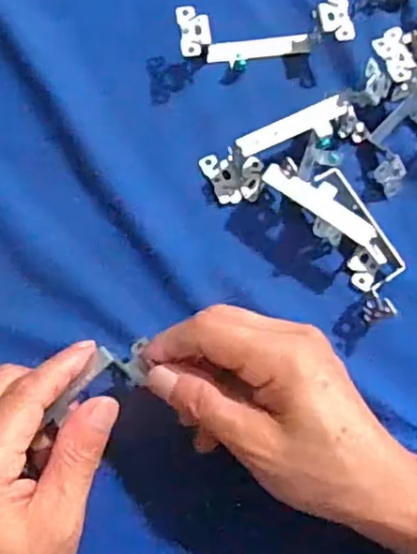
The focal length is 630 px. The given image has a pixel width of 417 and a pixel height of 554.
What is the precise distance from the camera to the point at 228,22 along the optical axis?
1.351 ft

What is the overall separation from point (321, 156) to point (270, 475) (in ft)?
0.65

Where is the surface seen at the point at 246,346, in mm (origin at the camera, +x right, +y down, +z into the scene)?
(17, 32, 294)

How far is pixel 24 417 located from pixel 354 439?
148mm

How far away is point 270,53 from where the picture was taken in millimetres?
411

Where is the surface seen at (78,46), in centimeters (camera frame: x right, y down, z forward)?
(-8.3, -14.7, 39.3)

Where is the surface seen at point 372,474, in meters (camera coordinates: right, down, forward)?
(0.073, 0.088, 0.288)

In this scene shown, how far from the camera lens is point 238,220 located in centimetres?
38.6

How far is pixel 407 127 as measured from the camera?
40.1 centimetres

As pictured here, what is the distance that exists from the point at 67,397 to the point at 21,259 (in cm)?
9.9

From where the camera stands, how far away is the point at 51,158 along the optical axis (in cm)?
37.7

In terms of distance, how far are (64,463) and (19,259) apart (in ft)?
0.43

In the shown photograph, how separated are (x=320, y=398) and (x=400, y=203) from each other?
15.9cm

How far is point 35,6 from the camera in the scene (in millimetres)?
393

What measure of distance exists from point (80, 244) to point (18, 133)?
80mm

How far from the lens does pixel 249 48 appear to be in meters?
0.41

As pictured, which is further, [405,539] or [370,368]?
[370,368]

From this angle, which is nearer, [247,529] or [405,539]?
[405,539]

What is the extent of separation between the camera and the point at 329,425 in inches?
11.23

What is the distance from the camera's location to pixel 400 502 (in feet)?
0.95
